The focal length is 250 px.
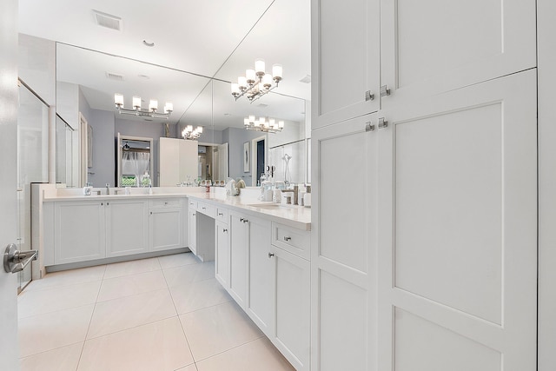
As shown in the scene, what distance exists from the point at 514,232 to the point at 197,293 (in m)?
2.50

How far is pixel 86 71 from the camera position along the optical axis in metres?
3.55

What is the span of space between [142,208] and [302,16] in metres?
3.13

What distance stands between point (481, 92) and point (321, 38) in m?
0.76

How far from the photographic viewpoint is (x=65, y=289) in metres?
2.56

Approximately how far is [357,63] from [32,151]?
3.68 meters

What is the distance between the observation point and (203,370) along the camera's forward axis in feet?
4.77

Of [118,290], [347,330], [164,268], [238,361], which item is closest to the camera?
[347,330]

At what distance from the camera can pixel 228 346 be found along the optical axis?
168cm

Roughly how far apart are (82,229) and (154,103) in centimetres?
216

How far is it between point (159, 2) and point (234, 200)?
2.15 meters

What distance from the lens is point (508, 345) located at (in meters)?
0.60

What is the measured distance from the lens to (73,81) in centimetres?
359

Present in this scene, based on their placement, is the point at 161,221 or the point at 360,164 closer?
the point at 360,164

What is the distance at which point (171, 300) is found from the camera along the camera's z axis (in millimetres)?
2314

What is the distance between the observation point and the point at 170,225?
12.2 feet

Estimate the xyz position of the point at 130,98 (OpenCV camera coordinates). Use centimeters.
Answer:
(-234, -138, 393)

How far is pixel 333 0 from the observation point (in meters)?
1.10

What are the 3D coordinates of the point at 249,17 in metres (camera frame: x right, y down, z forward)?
(-0.31, -1.83, 2.70)

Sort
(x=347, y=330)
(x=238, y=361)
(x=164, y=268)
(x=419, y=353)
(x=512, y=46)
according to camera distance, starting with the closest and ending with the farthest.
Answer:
(x=512, y=46) → (x=419, y=353) → (x=347, y=330) → (x=238, y=361) → (x=164, y=268)

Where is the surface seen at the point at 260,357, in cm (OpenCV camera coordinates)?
(-11, 109, 158)

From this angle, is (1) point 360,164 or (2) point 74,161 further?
(2) point 74,161

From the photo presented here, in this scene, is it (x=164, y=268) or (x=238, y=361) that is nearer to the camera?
(x=238, y=361)
